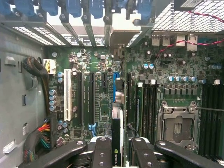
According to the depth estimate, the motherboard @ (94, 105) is twenty-four centimetres from the camera.
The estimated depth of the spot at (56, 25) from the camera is fourteen centimetres.
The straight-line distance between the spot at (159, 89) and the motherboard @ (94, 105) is twelve centimetres.
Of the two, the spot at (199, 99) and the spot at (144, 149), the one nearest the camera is the spot at (144, 149).
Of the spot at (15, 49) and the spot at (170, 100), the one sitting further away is the spot at (170, 100).
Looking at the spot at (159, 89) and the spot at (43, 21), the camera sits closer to the spot at (43, 21).
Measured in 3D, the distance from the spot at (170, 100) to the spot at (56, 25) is twenty-two centimetres.
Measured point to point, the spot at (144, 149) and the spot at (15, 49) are seventeen centimetres apart.
